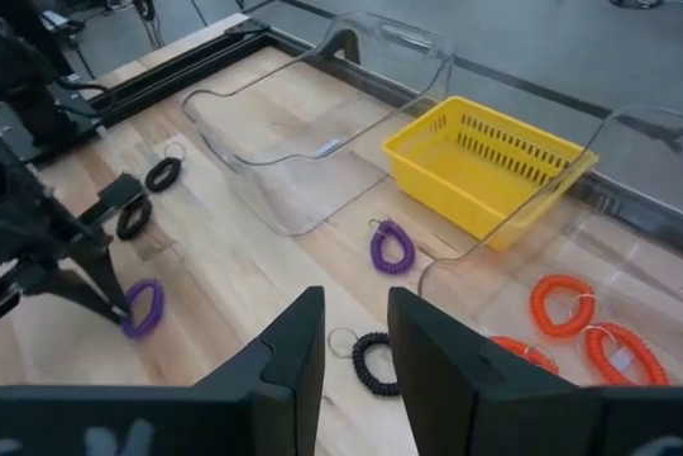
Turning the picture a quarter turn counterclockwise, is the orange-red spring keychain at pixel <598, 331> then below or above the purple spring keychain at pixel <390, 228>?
above

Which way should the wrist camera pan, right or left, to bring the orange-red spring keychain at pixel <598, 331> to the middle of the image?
right

